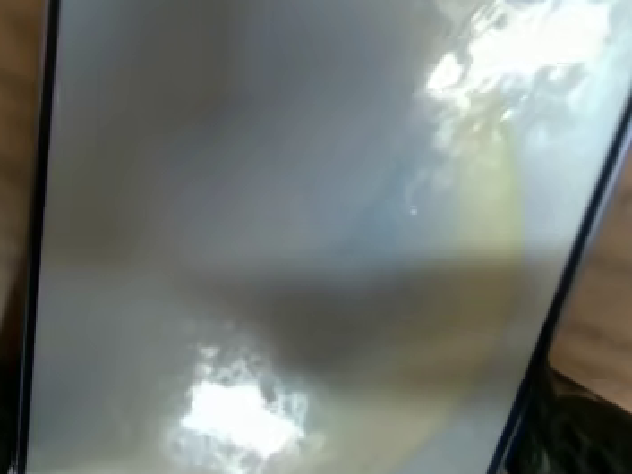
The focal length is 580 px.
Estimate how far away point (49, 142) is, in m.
0.09
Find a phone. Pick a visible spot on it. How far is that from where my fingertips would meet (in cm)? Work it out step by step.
Where the fingertips would meet: pixel (265, 392), depth ~ 9.5 cm
Phone: pixel (307, 186), depth ~ 8.5 cm
Ahead = object depth - fingertip depth = 8.5 - 9.5 = -1.0 cm
Right of the fingertips ~ 0.6 cm
Down from the fingertips ~ -3.4 cm
Total distance = sqrt(ahead**2 + right**2 + down**2) = sqrt((-1.0)**2 + 0.6**2 + (-3.4)**2) = 3.6 cm
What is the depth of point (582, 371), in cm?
9.5
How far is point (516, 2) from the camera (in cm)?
7.7
